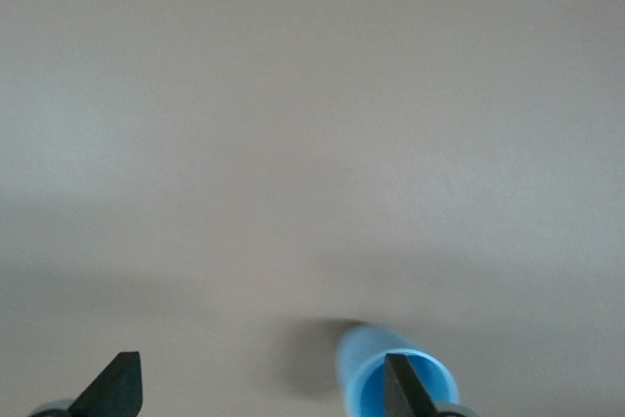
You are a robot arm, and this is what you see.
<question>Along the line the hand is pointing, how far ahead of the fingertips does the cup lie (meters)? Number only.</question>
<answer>0.151</answer>
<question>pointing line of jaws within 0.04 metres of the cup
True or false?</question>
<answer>false</answer>
